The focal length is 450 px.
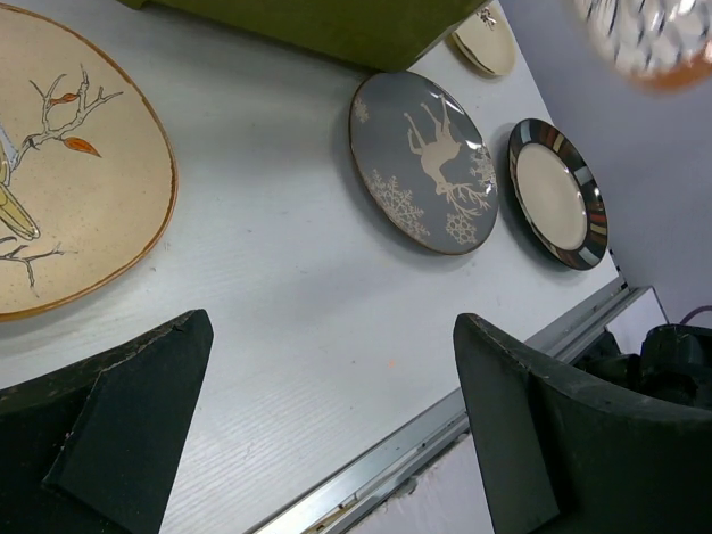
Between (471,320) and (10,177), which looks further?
(10,177)

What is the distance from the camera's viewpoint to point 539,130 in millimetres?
639

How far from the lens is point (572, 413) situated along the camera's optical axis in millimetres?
71

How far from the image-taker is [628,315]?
2.236 feet

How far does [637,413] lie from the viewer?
2.52 inches

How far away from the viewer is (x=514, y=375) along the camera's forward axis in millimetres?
95

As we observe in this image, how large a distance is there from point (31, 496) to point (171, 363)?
0.05 meters

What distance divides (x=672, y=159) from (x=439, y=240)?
46.2 centimetres

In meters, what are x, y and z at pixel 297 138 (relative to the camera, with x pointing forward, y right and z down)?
(0.411, -0.054, -0.118)

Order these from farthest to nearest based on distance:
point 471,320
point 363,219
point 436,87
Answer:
1. point 436,87
2. point 363,219
3. point 471,320

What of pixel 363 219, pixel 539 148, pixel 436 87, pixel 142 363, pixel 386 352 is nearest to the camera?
pixel 142 363

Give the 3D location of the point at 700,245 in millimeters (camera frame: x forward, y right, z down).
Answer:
(680, 521, -33)

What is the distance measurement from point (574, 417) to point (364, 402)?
319 mm

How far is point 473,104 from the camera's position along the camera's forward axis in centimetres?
60.1

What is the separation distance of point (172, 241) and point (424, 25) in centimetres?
30.1

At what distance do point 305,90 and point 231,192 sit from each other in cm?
14.4

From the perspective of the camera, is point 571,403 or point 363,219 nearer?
point 571,403

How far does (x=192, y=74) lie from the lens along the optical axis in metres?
0.37

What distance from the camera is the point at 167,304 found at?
305 mm

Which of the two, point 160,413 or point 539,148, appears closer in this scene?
point 160,413

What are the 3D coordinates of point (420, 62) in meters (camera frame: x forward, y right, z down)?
(0.557, 0.080, -0.255)

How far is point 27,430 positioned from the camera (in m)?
0.07

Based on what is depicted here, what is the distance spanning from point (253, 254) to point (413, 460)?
0.23 m
